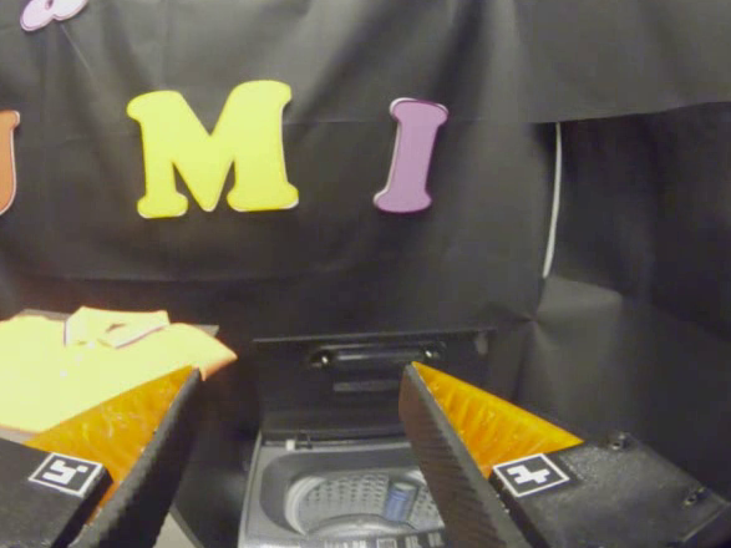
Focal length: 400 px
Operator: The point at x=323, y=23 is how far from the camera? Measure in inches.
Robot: Around 27.8 in.
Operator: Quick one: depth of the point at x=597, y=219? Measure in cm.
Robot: Around 78.5 cm.
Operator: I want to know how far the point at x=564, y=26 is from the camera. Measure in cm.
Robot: Around 57.6 cm.
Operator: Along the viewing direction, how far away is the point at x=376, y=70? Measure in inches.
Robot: Around 30.6 in.
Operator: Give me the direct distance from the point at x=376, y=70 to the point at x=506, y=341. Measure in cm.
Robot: Around 83.6 cm.
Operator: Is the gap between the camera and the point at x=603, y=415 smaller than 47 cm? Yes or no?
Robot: No.
